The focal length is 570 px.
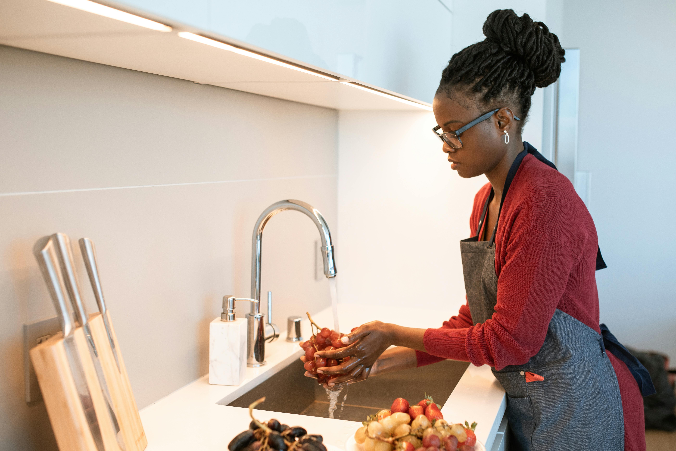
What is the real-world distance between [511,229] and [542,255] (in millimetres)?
111

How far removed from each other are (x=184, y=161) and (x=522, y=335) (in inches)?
30.6

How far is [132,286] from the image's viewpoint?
108cm

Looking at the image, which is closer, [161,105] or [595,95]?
[161,105]

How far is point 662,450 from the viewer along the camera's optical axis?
9.13 feet

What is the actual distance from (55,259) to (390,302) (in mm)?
1349

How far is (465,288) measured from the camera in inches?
60.6

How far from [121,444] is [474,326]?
69 centimetres

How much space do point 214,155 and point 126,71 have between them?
1.06 ft

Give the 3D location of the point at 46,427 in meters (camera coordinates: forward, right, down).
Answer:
(0.90, -0.46, 0.32)

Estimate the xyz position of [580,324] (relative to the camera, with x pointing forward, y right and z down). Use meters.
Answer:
(1.16, 0.50, 0.20)

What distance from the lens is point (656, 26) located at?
11.5 ft

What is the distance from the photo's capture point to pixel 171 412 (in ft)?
3.62

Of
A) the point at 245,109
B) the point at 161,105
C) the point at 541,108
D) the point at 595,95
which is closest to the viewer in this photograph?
the point at 161,105

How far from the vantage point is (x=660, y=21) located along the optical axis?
11.5 feet

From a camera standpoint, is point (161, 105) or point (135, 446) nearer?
point (135, 446)

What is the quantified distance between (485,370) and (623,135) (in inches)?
110

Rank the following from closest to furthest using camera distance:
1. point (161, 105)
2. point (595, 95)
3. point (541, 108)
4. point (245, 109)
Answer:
1. point (161, 105)
2. point (245, 109)
3. point (541, 108)
4. point (595, 95)

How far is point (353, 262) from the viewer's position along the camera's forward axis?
2047 millimetres

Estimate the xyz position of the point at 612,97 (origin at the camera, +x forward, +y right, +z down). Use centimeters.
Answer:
(360, 174, -81)

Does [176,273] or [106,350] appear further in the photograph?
[176,273]

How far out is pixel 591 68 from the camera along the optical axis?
3631 mm

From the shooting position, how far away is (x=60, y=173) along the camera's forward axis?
915 mm
